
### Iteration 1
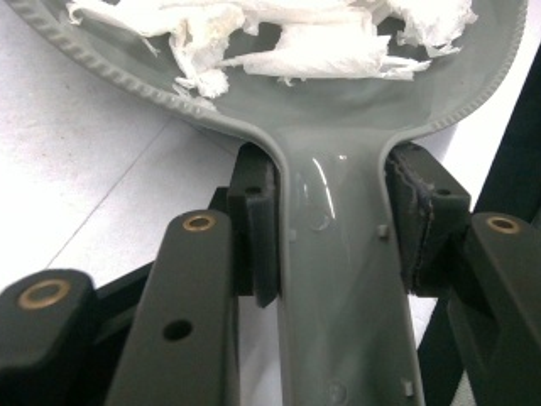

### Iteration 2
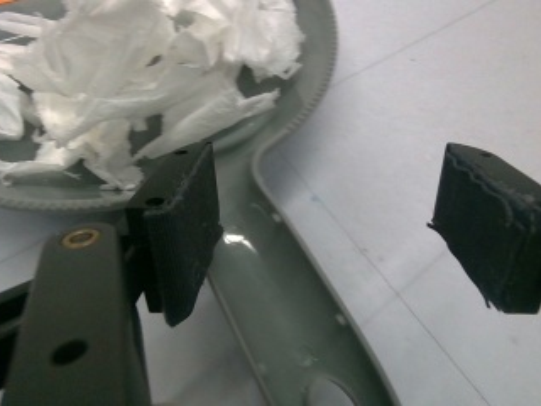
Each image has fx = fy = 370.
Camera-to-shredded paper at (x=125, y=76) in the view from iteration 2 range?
12.9 centimetres or so.
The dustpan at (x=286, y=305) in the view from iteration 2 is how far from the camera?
About 11.4 centimetres from the camera.
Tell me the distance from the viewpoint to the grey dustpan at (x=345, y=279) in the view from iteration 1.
That's 8.3 centimetres.
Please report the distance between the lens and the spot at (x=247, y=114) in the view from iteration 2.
The spot at (x=247, y=114) in the view from iteration 2 sits about 14.1 centimetres away.
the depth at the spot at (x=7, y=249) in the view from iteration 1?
About 9.3 centimetres from the camera.
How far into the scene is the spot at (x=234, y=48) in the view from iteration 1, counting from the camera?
It's roughly 10.9 centimetres from the lens.
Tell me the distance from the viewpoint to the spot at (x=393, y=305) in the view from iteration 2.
12.9 centimetres from the camera.
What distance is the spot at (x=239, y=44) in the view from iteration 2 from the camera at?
The depth is 14.0 centimetres.
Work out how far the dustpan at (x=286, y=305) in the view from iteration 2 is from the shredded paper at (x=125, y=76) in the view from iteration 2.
Just about 9.3 centimetres.
